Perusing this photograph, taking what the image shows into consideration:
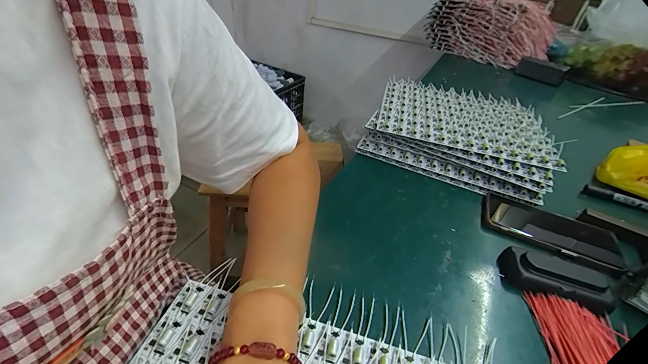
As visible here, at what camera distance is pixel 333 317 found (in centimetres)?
28.4

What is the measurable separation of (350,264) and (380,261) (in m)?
0.038

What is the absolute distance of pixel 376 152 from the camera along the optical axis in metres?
0.503

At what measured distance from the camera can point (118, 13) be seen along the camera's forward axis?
0.148 m

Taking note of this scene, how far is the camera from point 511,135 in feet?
1.675

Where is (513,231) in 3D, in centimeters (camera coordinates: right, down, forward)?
(25.2, 6.6, 39.7)

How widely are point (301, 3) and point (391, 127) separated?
131.6 centimetres

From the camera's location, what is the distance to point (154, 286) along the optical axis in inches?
10.49

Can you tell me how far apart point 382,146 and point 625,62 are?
857 mm

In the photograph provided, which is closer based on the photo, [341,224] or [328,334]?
[328,334]

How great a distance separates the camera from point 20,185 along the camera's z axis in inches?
5.41

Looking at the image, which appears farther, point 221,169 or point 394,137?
point 394,137

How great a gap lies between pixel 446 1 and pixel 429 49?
17.4 centimetres

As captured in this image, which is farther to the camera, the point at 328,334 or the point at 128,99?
the point at 328,334

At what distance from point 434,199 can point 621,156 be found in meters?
0.343

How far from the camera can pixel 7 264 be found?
0.132 metres

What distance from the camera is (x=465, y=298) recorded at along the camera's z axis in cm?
31.9

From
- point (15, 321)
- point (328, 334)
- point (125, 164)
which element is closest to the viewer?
point (15, 321)

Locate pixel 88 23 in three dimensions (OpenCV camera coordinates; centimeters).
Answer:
(-11.3, -7.6, 14.3)

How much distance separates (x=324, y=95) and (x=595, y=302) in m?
1.489

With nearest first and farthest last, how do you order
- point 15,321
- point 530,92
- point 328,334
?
point 15,321
point 328,334
point 530,92

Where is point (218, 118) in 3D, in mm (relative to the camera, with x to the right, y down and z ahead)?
(-88, -52, 247)

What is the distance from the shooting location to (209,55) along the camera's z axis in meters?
0.220
